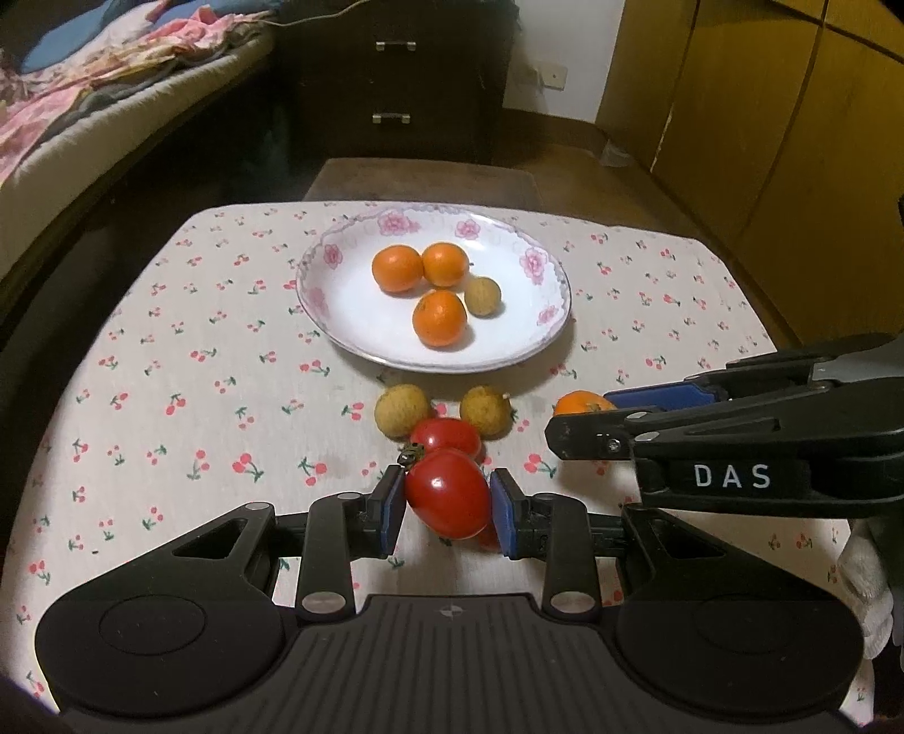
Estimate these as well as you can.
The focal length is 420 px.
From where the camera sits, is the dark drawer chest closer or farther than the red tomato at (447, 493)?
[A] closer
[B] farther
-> B
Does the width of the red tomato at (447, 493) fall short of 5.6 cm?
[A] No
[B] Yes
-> B
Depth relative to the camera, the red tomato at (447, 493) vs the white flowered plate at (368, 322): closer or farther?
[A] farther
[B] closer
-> B
